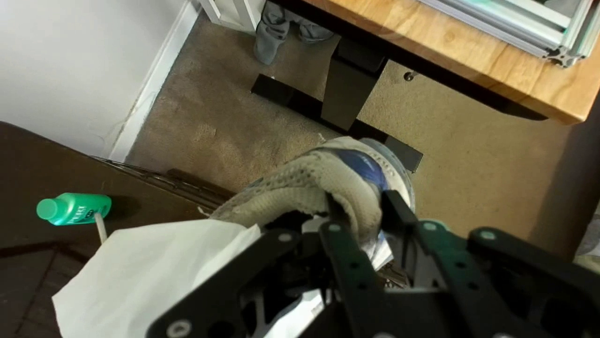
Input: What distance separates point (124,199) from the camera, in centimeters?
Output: Maybe 47.0 cm.
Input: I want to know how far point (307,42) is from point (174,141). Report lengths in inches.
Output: My estimate is 25.4 in.
